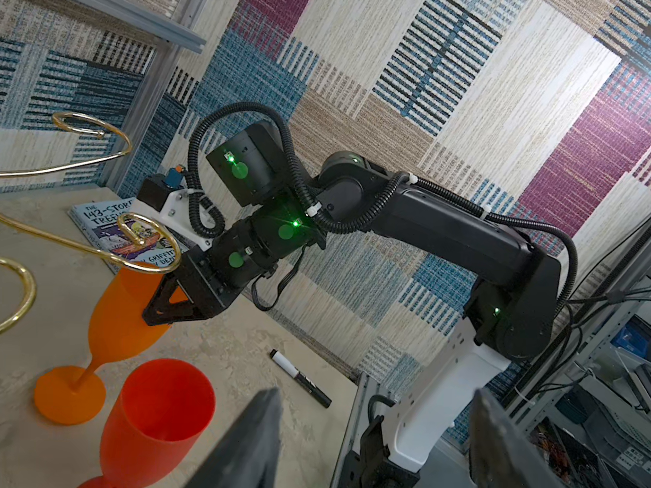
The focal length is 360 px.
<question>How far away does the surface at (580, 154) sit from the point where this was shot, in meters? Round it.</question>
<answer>about 0.61m</answer>
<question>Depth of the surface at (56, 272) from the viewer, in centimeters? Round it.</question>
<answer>about 63cm</answer>
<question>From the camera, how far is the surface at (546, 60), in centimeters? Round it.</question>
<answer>about 58cm</answer>
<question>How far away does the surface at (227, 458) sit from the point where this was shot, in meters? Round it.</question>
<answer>about 0.07m</answer>
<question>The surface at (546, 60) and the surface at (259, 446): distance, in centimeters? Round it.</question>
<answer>about 75cm</answer>
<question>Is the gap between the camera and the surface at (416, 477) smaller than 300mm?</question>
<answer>no</answer>
